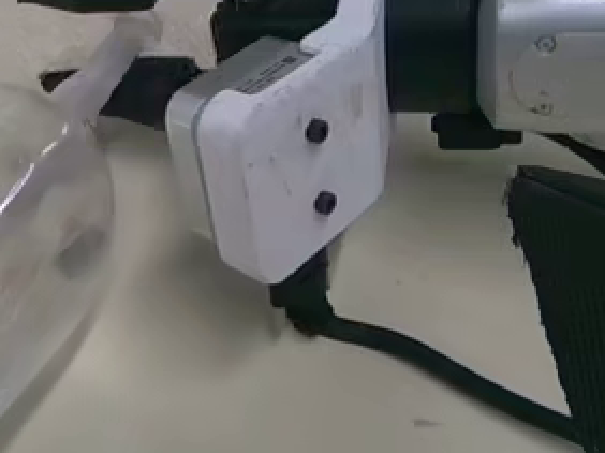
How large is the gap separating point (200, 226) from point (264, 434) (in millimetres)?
55

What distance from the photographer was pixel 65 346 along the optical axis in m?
0.22

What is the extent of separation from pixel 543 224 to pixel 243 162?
0.261 ft

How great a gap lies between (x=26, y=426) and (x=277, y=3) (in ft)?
0.41

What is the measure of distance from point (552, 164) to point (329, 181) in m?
0.13

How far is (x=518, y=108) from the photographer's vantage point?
0.22 m

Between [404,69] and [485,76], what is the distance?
0.02m

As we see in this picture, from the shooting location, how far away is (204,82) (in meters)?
0.18

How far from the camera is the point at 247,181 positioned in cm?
17.3

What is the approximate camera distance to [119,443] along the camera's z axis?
0.20 metres

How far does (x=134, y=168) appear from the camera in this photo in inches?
10.88

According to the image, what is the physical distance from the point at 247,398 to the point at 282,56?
0.09m

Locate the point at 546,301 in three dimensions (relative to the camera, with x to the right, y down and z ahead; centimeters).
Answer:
(2.7, 0.8, 10.4)

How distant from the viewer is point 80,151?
233 millimetres

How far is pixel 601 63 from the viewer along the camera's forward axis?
21.2 centimetres

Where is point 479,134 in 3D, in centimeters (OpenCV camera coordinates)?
(4.9, -2.7, 24.9)

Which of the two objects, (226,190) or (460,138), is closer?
(226,190)

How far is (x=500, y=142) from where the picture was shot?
252mm

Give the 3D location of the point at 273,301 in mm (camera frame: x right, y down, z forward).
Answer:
(-8, 19, 228)
